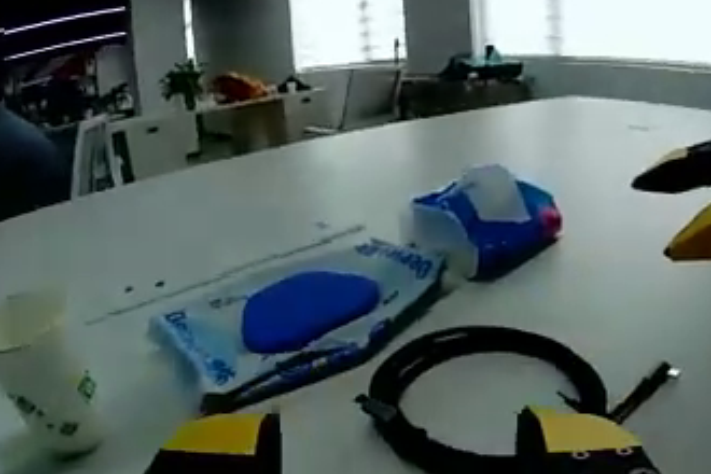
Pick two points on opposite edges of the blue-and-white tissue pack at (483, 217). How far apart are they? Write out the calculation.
True size ≈ 9.1 cm
Edges: (462, 178), (510, 267)
Apparent size = √((510 - 462)² + (267 - 178)²) = 101 px
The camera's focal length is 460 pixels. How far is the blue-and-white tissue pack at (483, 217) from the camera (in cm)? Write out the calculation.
Depth = focal length · true size / apparent size = 460 · 9.1 / 101 = 41.4 cm
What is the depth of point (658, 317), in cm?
29.1
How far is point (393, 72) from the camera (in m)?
2.612
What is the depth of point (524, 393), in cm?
23.9
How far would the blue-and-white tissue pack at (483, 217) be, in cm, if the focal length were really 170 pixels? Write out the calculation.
Depth = focal length · true size / apparent size = 170 · 9.1 / 101 = 15.3 cm
